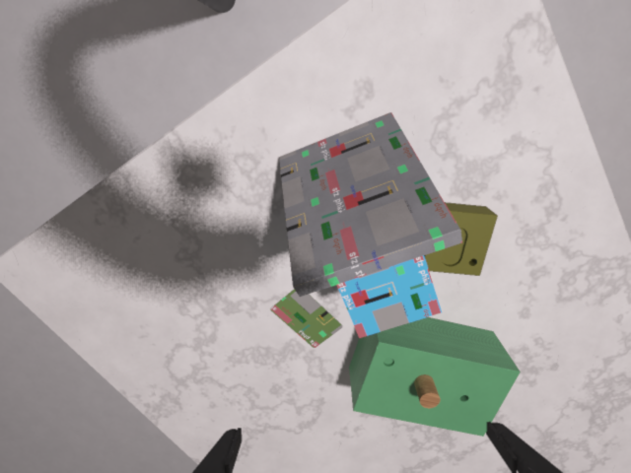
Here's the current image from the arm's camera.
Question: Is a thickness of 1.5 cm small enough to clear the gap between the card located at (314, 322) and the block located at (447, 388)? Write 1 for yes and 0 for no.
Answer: 1

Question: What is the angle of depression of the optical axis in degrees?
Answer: 67 deg

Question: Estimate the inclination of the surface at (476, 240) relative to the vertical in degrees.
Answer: 90 deg

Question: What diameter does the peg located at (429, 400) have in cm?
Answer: 2.2 cm

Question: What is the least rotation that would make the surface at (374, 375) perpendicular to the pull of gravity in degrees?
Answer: 0 deg

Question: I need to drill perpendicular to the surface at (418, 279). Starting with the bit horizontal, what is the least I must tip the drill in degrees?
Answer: 90 deg

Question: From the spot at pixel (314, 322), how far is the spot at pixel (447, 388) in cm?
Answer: 17.9 cm

